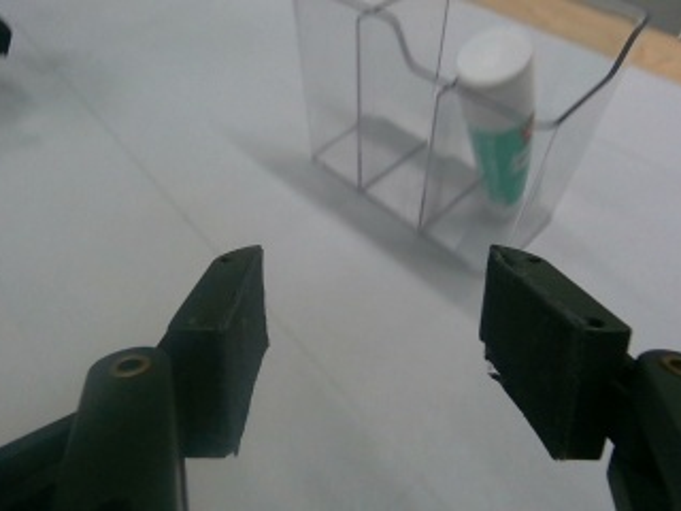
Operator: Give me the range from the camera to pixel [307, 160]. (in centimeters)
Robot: 27.7 cm.
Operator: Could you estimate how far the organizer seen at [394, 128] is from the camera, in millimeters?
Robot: 209 mm.
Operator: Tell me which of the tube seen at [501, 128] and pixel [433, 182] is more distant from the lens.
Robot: Pixel [433, 182].
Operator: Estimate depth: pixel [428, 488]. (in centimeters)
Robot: 16.7 cm.
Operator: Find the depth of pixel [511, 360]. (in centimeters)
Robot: 8.9 cm.
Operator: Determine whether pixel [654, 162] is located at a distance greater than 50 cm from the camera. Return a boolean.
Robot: False
